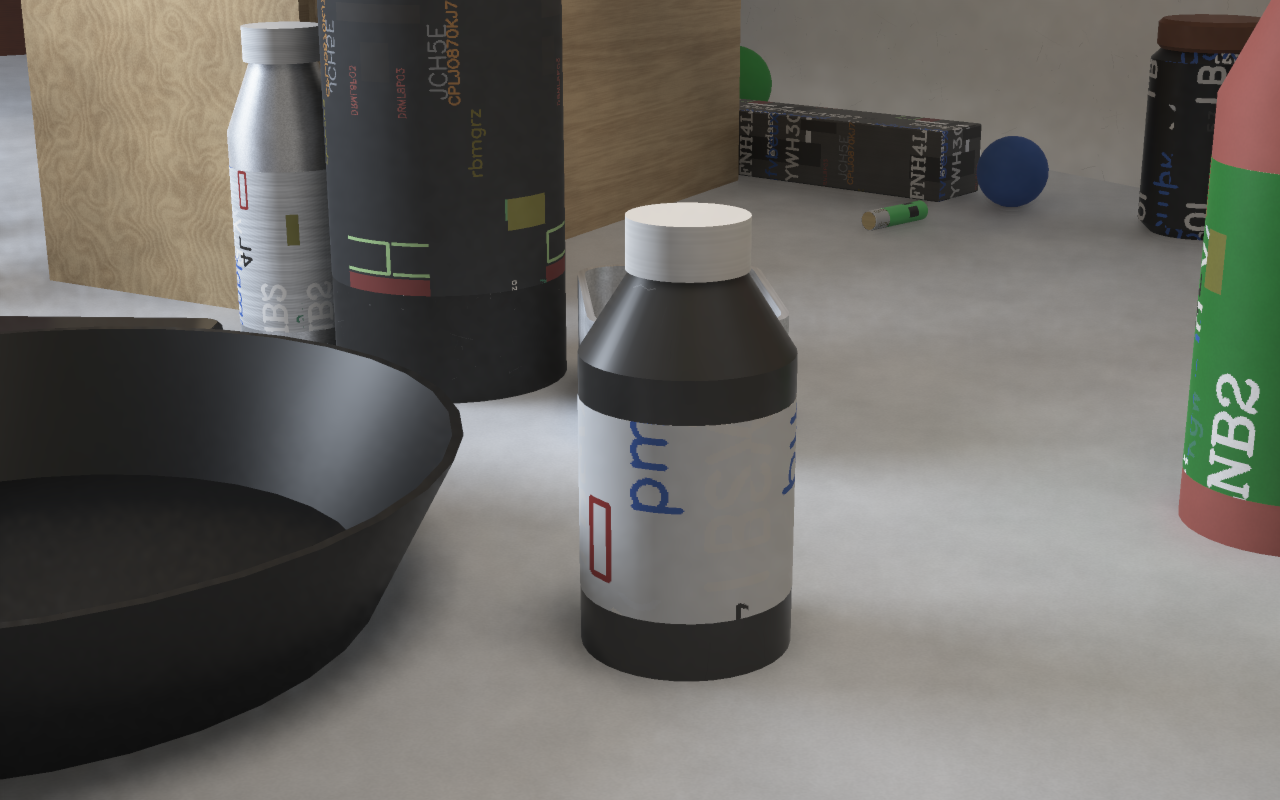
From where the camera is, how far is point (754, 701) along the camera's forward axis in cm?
41.1

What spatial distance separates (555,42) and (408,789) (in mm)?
333

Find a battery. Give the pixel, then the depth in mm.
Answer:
[894, 215], 934 mm

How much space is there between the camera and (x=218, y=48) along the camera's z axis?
736mm

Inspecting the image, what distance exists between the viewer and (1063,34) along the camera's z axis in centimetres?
121.8

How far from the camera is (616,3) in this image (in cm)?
92.0

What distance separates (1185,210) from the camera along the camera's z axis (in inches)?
35.33

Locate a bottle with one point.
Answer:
[281,185]

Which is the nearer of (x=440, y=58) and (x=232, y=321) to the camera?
(x=440, y=58)

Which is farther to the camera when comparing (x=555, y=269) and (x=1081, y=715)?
(x=555, y=269)

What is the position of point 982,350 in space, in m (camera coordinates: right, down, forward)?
(0.137, -0.020, 0.703)

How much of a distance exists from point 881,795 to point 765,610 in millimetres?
66

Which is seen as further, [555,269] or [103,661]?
[555,269]

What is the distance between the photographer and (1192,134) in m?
0.886

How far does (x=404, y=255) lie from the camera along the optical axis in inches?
24.44

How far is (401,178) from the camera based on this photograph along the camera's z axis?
613 mm

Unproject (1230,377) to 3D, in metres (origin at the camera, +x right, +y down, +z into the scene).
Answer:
(0.166, -0.006, 0.492)

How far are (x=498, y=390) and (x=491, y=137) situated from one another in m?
0.092

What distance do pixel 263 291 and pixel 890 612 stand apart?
0.313 meters
